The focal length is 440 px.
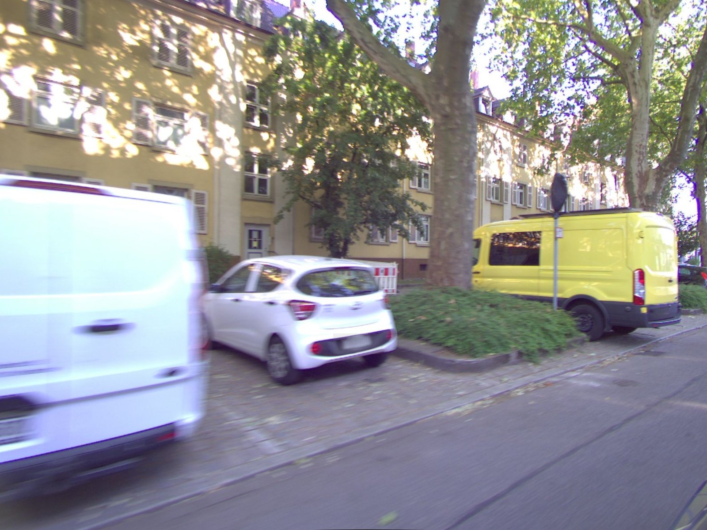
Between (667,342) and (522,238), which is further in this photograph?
(522,238)

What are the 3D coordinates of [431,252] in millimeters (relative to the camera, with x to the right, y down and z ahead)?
(1527, -233, 8467)

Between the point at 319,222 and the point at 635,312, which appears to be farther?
the point at 319,222

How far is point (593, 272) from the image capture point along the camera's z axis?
840 cm

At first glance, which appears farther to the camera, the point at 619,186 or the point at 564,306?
the point at 619,186

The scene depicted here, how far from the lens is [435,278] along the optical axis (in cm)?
837

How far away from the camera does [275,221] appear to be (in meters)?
17.4

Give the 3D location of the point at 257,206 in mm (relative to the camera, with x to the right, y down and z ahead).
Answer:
(-3972, -2357, 18311)

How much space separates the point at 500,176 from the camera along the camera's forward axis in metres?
29.3

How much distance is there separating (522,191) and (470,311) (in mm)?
27699

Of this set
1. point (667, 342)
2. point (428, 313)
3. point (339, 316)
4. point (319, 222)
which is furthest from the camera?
point (319, 222)

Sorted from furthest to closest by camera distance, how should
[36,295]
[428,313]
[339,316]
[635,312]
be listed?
1. [635,312]
2. [428,313]
3. [339,316]
4. [36,295]

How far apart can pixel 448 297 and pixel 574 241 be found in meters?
3.16

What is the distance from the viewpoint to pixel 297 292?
5288mm

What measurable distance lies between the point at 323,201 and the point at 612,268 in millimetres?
12244

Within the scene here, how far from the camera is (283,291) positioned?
18.0 ft

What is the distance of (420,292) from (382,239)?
14.8 m

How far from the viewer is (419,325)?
7129 millimetres

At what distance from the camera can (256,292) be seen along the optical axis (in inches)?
234

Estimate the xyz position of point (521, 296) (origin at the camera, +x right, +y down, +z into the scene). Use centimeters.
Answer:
(311, 56, 801)

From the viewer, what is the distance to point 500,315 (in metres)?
7.34

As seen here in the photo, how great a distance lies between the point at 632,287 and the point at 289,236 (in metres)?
13.9

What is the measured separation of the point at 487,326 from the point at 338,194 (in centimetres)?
1338
